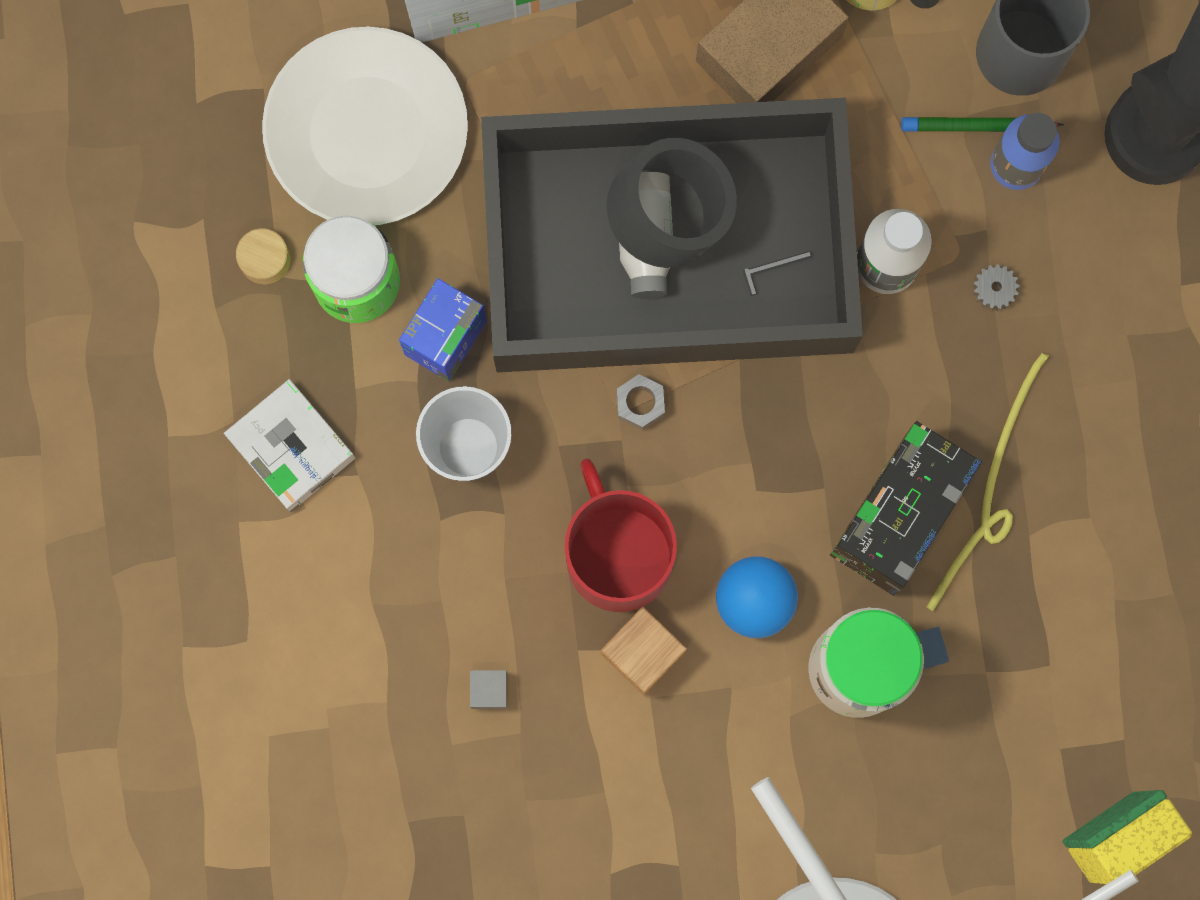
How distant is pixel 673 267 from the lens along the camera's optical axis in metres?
2.128

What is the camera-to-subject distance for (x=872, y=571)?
2082 mm

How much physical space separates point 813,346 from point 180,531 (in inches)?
21.53

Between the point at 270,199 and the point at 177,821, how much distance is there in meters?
0.526

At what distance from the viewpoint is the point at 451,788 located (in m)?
2.114

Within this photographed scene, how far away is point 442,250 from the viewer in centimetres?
217.9

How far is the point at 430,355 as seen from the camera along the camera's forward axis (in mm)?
2096

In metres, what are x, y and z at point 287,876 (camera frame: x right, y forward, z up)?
(-0.255, 2.103, -0.348)

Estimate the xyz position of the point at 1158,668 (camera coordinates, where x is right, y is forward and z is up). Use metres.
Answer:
(0.461, 2.128, -0.180)

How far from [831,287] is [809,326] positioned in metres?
0.090

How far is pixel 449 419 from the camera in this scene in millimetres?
2140

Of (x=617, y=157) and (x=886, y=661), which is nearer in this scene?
(x=886, y=661)

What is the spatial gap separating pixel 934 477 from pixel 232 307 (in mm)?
604

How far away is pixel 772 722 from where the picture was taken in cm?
212.1

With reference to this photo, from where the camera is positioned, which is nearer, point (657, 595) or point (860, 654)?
point (860, 654)

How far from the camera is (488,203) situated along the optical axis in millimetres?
2106
